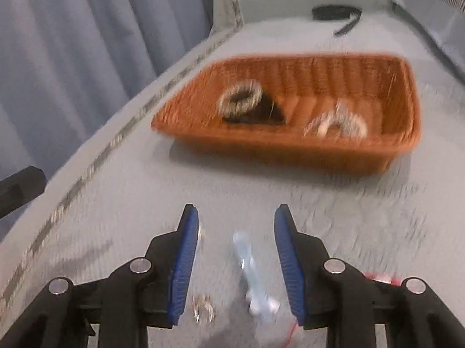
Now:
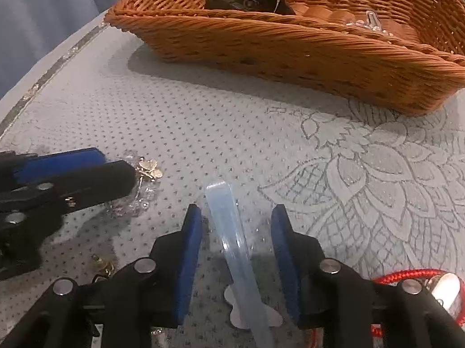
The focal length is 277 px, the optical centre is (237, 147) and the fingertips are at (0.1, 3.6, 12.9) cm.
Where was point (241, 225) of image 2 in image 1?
[253, 257]
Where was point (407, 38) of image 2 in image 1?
[372, 116]
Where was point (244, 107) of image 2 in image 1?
[252, 185]
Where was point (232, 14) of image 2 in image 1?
[241, 127]
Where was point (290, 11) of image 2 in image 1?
[281, 116]
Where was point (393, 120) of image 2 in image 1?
[355, 183]
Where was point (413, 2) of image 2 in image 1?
[378, 81]
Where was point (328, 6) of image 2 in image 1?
[313, 96]
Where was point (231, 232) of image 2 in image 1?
[247, 261]
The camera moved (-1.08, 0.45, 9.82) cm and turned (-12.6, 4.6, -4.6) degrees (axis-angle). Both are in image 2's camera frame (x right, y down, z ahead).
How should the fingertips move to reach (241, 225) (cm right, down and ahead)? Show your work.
Same point in image 1: (253, 257)
Lens distortion: too large to triangulate
Depth: about 12.7 cm
Right of the camera = (x - centre x) * depth / focal length = (241 - 237) * 12.7 / 277 = 0.2 cm
Down from the camera = (y - centre y) * depth / focal length = (225 - 147) * 12.7 / 277 = 3.6 cm
Offset = (right, down, depth) - fingertips = (0.2, 3.6, 12.7) - (0.1, 3.6, 12.9) = (0.1, 0.0, -0.2) cm
Between the fingers? yes
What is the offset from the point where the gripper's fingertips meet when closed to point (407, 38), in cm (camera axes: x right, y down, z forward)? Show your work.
Same point in image 1: (372, 116)
Lens distortion: too large to triangulate
Depth: about 20.7 cm
Right of the camera: about 15.8 cm
Down from the camera: about -10.2 cm
Offset = (right, down, depth) - fingertips = (15.8, -10.2, 20.7) - (0.1, 3.6, 12.9) = (15.7, -13.8, 7.8) cm
Between the fingers? no
